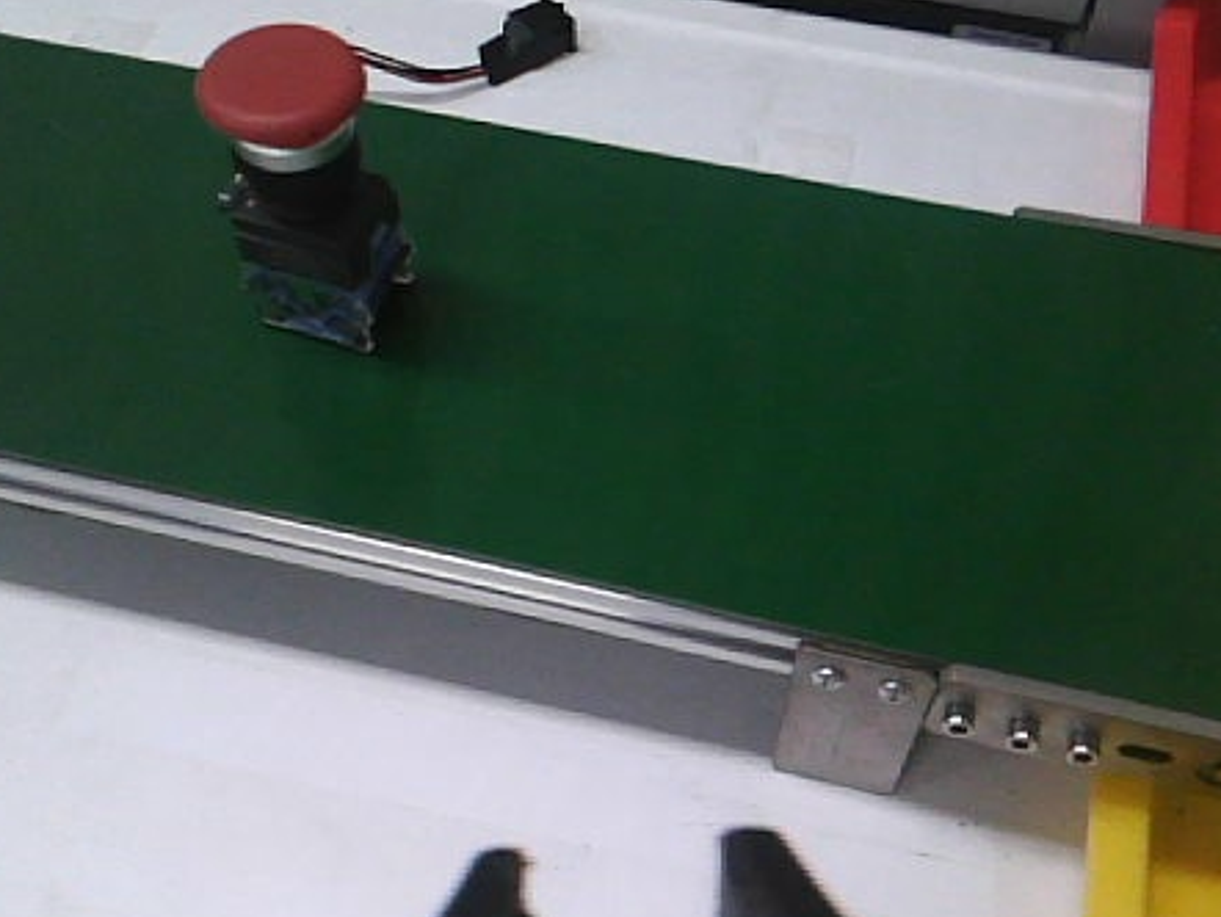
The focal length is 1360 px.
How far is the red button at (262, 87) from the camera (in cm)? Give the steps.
Physical span: about 3.7 cm
Opposite edges: (197, 87), (363, 87)
Span in pixels = 363 - 197 = 166 px
Depth = focal length * physical span / span in pixels = 1360 * 3.7 / 166 = 30.3 cm
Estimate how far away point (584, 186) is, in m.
0.394
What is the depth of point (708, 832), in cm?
36.5
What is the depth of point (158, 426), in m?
0.348
